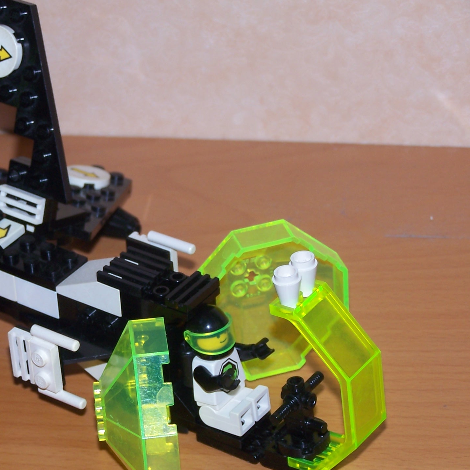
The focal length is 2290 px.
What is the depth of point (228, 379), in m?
0.640
